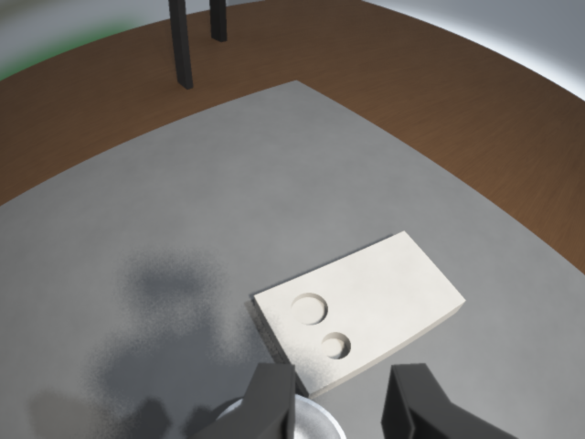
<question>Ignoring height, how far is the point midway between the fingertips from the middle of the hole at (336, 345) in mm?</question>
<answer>84</answer>
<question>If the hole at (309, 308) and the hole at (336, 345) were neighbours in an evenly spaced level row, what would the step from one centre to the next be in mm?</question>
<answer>39</answer>
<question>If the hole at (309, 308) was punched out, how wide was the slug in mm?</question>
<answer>31</answer>
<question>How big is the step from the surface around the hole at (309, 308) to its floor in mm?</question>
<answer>8</answer>
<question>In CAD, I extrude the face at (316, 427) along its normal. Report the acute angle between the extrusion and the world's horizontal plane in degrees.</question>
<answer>41</answer>
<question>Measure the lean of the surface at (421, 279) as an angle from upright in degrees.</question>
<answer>90</answer>
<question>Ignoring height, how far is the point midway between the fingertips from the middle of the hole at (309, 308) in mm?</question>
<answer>115</answer>
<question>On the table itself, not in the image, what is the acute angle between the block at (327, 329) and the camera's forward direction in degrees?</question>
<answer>61</answer>
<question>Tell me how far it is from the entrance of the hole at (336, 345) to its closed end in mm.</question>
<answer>13</answer>
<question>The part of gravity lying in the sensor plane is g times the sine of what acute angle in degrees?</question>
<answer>43</answer>
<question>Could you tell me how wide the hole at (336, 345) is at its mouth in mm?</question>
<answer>24</answer>
